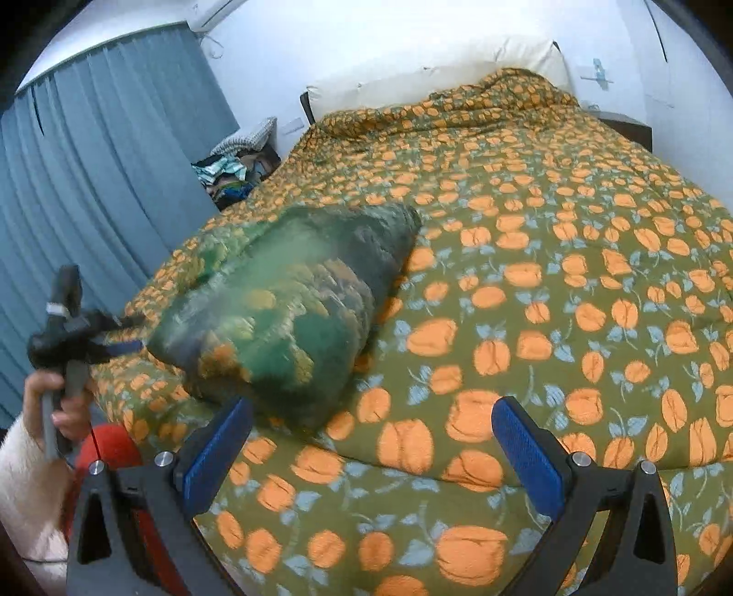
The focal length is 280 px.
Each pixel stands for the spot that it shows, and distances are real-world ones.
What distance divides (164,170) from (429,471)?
6.835 feet

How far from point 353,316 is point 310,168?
3.911 ft

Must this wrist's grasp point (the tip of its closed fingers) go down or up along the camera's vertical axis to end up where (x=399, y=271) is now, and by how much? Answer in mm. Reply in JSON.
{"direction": "up", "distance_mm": 93}

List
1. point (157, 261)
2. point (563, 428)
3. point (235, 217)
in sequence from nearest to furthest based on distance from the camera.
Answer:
1. point (563, 428)
2. point (235, 217)
3. point (157, 261)

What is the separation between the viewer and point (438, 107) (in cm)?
96.2

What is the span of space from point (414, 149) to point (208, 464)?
3.174ft

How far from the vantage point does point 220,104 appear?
1.59 meters

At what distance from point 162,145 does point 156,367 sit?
1784mm

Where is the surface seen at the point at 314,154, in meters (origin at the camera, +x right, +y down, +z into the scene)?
(-0.323, -0.903, 1.374)

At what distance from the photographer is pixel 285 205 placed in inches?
30.73

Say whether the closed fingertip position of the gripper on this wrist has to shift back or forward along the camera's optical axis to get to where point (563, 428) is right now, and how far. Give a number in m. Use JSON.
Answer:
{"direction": "forward", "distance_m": 0.026}

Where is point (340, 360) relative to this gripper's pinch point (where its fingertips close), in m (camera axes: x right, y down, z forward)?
(-0.030, 0.004, 0.125)

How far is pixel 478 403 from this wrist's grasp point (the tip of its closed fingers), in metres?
0.11

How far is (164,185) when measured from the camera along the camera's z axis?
132.5 centimetres

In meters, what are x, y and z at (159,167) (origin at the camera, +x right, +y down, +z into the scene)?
(-1.381, -0.967, 1.255)

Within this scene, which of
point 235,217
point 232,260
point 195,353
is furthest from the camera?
point 235,217

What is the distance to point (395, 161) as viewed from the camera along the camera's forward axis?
0.76m

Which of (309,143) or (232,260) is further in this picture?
(309,143)

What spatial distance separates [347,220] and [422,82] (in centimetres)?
143.0

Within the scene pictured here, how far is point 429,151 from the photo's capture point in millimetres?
755

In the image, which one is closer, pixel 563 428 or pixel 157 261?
pixel 563 428

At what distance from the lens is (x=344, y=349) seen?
0.26 m

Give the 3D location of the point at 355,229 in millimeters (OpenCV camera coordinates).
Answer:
(-20, -107, 337)

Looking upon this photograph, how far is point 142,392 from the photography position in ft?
1.08

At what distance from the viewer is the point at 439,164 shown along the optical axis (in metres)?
0.64

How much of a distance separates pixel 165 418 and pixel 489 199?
602 mm

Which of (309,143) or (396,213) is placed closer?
(396,213)
